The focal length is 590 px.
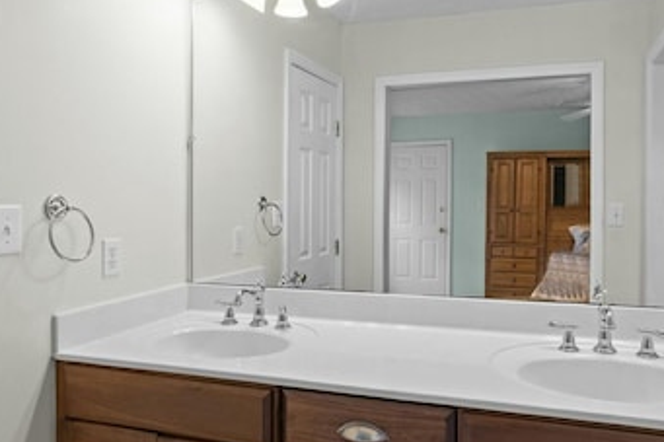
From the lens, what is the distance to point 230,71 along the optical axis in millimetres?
2151

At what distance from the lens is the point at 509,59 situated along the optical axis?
1781mm

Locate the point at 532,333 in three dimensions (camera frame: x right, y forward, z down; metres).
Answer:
(0.61, 1.74, 0.34)

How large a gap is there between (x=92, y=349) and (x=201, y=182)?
0.71 metres

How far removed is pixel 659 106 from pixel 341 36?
1038mm

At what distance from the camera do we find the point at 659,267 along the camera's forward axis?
5.35ft

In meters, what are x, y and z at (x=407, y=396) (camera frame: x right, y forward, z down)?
(0.17, 1.29, 0.38)

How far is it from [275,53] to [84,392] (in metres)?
1.21

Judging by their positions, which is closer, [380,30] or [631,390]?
[631,390]

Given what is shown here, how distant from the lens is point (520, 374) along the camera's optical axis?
1460 mm

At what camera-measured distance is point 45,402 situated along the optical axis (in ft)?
5.57

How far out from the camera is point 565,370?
1.50m

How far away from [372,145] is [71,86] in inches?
35.9

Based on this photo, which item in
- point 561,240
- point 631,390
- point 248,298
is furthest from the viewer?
point 248,298

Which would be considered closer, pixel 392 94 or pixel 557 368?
pixel 557 368

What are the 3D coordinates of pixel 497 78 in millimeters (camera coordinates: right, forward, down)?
(529, 1793, -451)

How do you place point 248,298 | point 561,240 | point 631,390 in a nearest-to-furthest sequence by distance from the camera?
point 631,390
point 561,240
point 248,298

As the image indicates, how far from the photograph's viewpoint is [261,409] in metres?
1.44

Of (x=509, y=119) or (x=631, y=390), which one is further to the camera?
(x=509, y=119)

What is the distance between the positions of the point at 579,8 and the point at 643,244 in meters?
0.73

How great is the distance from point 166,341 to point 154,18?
106 centimetres

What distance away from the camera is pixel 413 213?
6.33 ft

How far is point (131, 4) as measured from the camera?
1909mm
